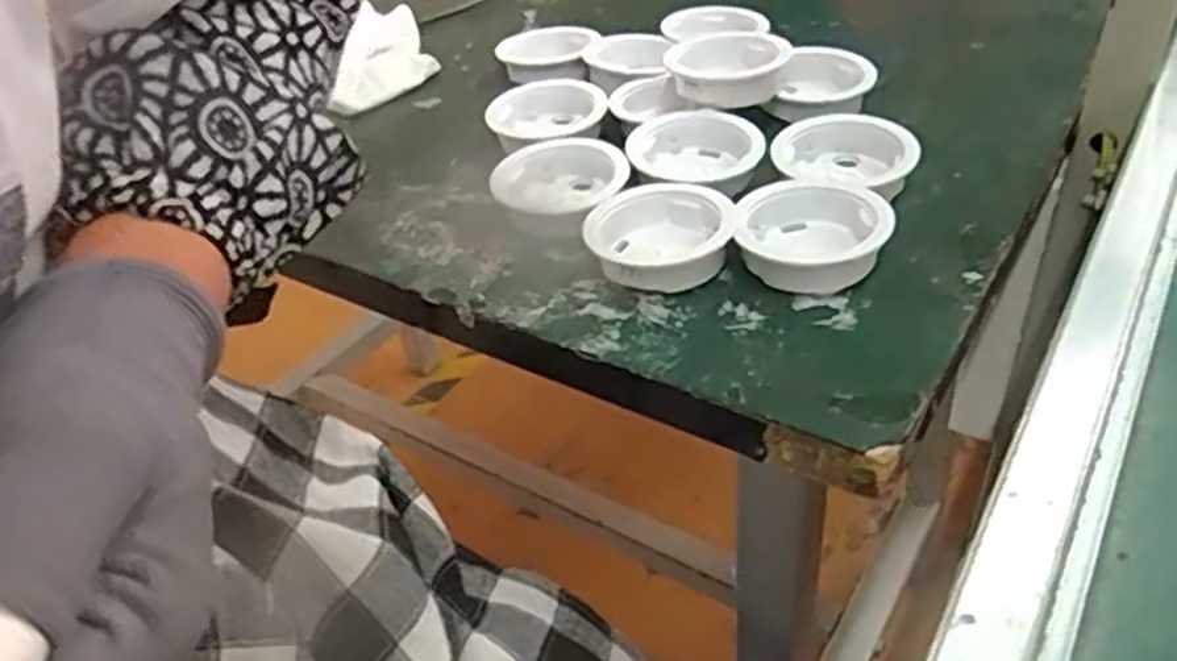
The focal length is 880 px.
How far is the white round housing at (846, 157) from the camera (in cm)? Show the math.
Edge pixels: (776, 135), (914, 168)
Actual span ~ 7.5 cm
Span in pixels = sqrt((914 - 776)**2 + (168 - 135)**2) = 142 px
Distance = focal length * actual span / span in pixels = 880 * 7.5 / 142 = 46.5 cm
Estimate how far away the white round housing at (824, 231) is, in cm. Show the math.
Edge pixels: (733, 234), (892, 233)
Actual span ~ 7.6 cm
Span in pixels = sqrt((892 - 733)**2 + (234 - 233)**2) = 159 px
Distance = focal length * actual span / span in pixels = 880 * 7.6 / 159 = 42.1 cm
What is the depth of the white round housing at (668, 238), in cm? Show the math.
Edge pixels: (582, 234), (733, 234)
Actual span ~ 7.4 cm
Span in pixels = 733 - 582 = 151 px
Distance = focal length * actual span / span in pixels = 880 * 7.4 / 151 = 43.1 cm
